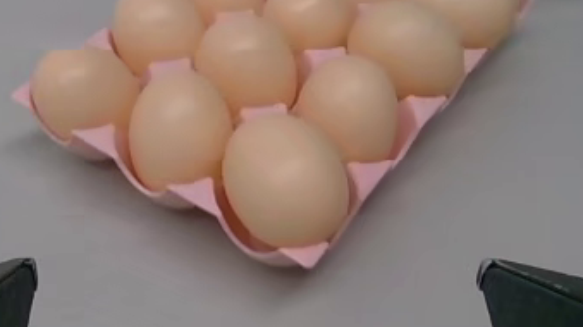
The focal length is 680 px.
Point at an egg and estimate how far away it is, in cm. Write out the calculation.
Position in the image: (284, 174)
Edges: (226, 192), (344, 168)
Span in the image = sqrt((344 - 226)^2 + (192 - 168)^2) = 120 px
Physical span: about 3.9 cm
Distance = focal length * physical span / span in the image = 680 * 3.9 / 120 = 22.1 cm
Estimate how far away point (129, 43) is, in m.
0.27
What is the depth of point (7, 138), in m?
0.28
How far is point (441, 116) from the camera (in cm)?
30.3
